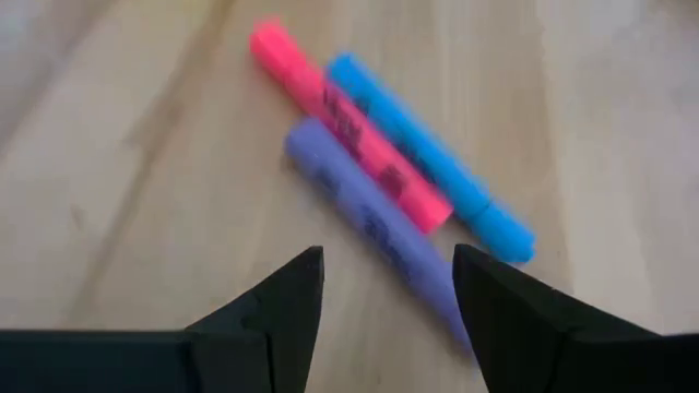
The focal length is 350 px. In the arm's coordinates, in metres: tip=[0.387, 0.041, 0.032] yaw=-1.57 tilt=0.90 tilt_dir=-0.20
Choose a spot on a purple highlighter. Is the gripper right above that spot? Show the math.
Purple highlighter: at (371, 228)
Where the gripper would land: (357, 285)
Error right in the image ≈ 0.001 m
Error up in the image ≈ 0.018 m
Image right, in the arm's axes = (cos(yaw), sin(yaw)) = (cos(-1.57), sin(-1.57)) = (0.001, -1.000)
Image up, in the arm's axes = (-sin(yaw), cos(yaw)) = (1.000, 0.001)
Move = error right × image right + error up × image up = 0.001 × (0.001, -1.000) + 0.018 × (1.000, 0.001) = (0.018, -0.001) m
Target = tip + move = (0.387, 0.041) + (0.018, -0.001) = (0.405, 0.040) m
Distance to move = √(0.018² + (-0.001)²) = 0.018 m
Lined up (within 0.02 m)? 0.018 < 0.02, so yes
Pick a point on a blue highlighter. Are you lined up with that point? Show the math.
Blue highlighter: at (430, 158)
Where the gripper would land: (357, 285)
Error right in the image ≈ 0.028 m
Error up in the image ≈ 0.052 m
Image right, in the arm's axes = (cos(yaw), sin(yaw)) = (cos(-1.57), sin(-1.57)) = (0.001, -1.000)
Image up, in the arm's axes = (-sin(yaw), cos(yaw)) = (1.000, 0.001)
Move = error right × image right + error up × image up = 0.028 × (0.001, -1.000) + 0.052 × (1.000, 0.001) = (0.052, -0.028) m
Target = tip + move = (0.387, 0.041) + (0.052, -0.028) = (0.439, 0.013) m
Distance to move = √(0.052² + (-0.028)²) = 0.059 m
Lined up (within 0.02 m)? 0.059 ≥ 0.02, so no
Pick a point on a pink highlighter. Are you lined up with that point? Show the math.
Pink highlighter: at (350, 124)
Where the gripper would land: (357, 285)
Error right in the image ≈ -0.009 m
Error up in the image ≈ 0.061 m
Image right, in the arm's axes = (cos(yaw), sin(yaw)) = (cos(-1.57), sin(-1.57)) = (0.001, -1.000)
Image up, in the arm's axes = (-sin(yaw), cos(yaw)) = (1.000, 0.001)
Move = error right × image right + error up × image up = -0.009 × (0.001, -1.000) + 0.061 × (1.000, 0.001) = (0.061, 0.009) m
Target = tip + move = (0.387, 0.041) + (0.061, 0.009) = (0.448, 0.050) m
Distance to move = √(0.061² + 0.009²) = 0.062 m
Lined up (within 0.02 m)? 0.062 ≥ 0.02, so no
